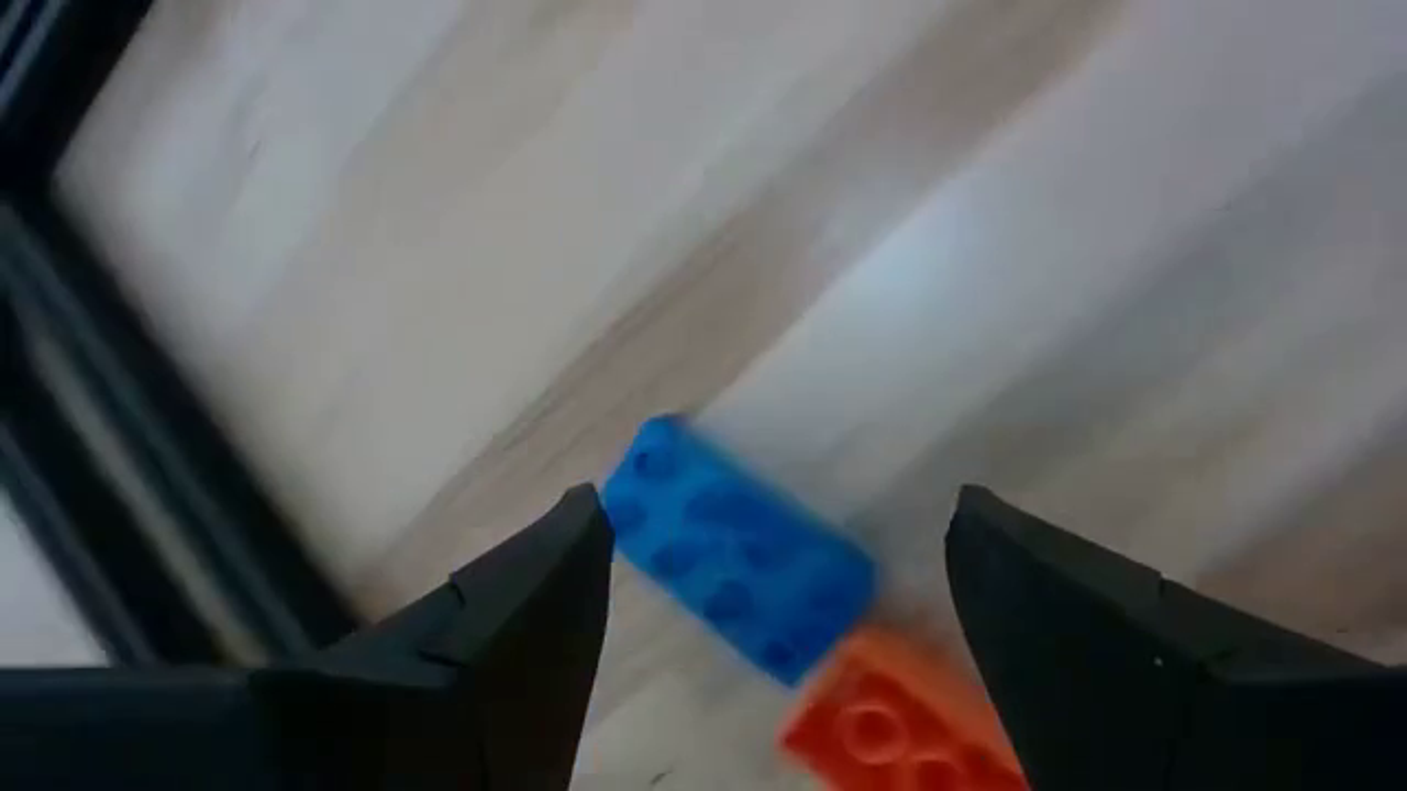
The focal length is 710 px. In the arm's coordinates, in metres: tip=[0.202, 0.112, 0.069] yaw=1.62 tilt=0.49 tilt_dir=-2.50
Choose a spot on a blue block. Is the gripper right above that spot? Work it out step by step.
Blue block: pixel (719, 537)
Spot straight below the gripper: (831, 494)
Error right in the image ≈ -0.020 m
Error up in the image ≈ -0.007 m
Image right, in the arm's axes = (cos(yaw), sin(yaw)) = (cos(1.62), sin(1.62)) = (-0.049, 0.999)
Image up, in the arm's axes = (-sin(yaw), cos(yaw)) = (-0.999, -0.049)
Move = error right × image right + error up × image up = -0.020 × (-0.049, 0.999) + (-0.007) × (-0.999, -0.049) = (0.008, -0.020) m
Target = tip + move = (0.202, 0.112) + (0.008, -0.020) = (0.210, 0.092) m
Length of the move = √(0.008² + (-0.020)²) = 0.022 m
Lined up (within 0.02 m)? 0.022 ≥ 0.02, so no
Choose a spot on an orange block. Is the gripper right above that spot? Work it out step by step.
Orange block: pixel (891, 728)
Spot straight below the gripper: (831, 494)
Error right in the image ≈ 0.015 m
Error up in the image ≈ -0.047 m
Image right, in the arm's axes = (cos(yaw), sin(yaw)) = (cos(1.62), sin(1.62)) = (-0.049, 0.999)
Image up, in the arm's axes = (-sin(yaw), cos(yaw)) = (-0.999, -0.049)
Move = error right × image right + error up × image up = 0.015 × (-0.049, 0.999) + (-0.047) × (-0.999, -0.049) = (0.046, 0.017) m
Target = tip + move = (0.202, 0.112) + (0.046, 0.017) = (0.248, 0.129) m
Length of the move = √(0.046² + 0.017²) = 0.049 m
Lined up (within 0.02 m)? 0.049 ≥ 0.02, so no
